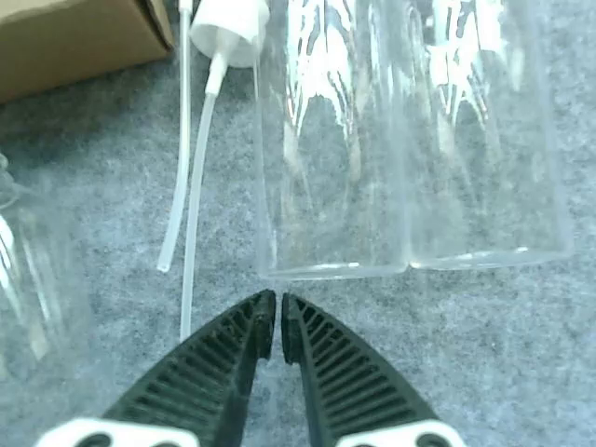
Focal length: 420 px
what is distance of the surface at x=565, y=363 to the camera I'd estimate 13.3 cm.
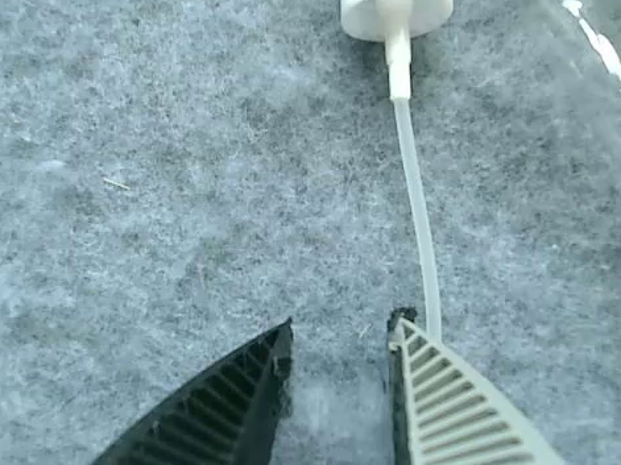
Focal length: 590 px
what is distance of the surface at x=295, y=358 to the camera I'd estimate 13.0 cm.
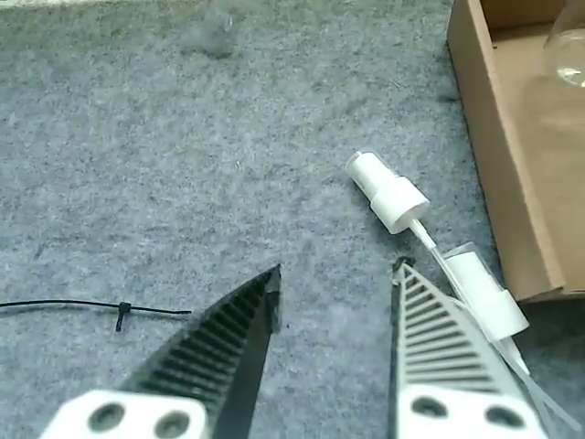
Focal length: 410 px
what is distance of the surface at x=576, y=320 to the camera I'd estimate 18.3 cm.
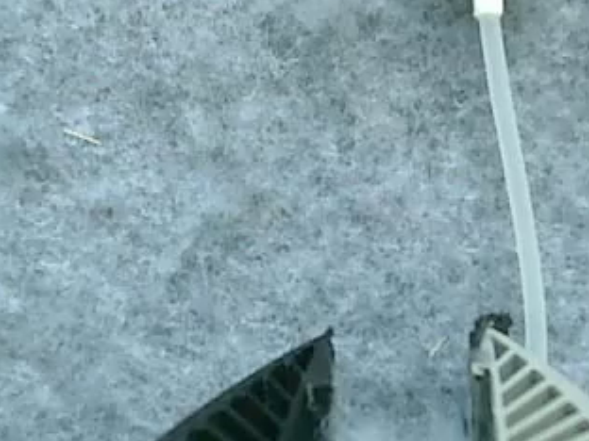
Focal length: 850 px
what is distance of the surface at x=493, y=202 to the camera I'd estimate 12.8 cm.
